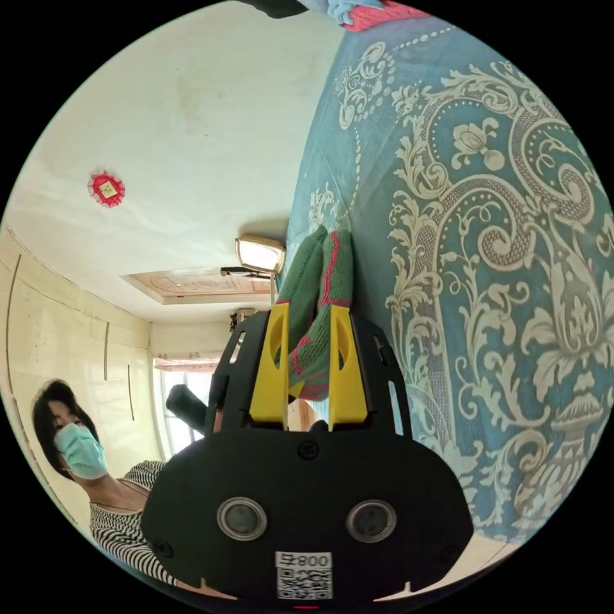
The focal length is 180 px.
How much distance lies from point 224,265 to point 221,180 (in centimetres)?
103.6

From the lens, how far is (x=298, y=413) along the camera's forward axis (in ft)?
11.93

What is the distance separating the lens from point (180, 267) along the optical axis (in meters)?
1.55

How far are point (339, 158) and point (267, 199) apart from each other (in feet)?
2.48

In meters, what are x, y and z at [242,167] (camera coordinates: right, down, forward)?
(-0.340, -0.726, 0.701)

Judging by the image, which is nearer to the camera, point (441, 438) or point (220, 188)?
point (441, 438)

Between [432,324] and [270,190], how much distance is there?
42.31 inches

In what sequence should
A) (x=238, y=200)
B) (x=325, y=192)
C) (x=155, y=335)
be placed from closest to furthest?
(x=325, y=192), (x=238, y=200), (x=155, y=335)

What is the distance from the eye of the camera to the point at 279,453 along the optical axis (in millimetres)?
43

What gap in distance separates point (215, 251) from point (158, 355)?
11.906ft

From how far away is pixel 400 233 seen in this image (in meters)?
0.20

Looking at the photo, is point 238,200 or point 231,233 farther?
point 231,233

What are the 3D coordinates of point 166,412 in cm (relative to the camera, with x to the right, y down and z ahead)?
(-360.5, 256.4, 319.9)

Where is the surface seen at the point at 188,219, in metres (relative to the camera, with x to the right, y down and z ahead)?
(-0.833, -0.629, 0.977)

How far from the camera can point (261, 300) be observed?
2.92 m

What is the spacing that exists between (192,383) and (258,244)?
397.5 centimetres

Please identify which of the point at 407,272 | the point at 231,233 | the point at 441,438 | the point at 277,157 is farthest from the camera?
the point at 231,233

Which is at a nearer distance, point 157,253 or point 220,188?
point 220,188

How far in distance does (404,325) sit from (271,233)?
1310mm

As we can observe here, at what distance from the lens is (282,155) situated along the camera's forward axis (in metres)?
0.67

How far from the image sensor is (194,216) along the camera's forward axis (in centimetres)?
96.2

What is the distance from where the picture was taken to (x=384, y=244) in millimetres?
235

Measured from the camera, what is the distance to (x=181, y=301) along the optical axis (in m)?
2.58
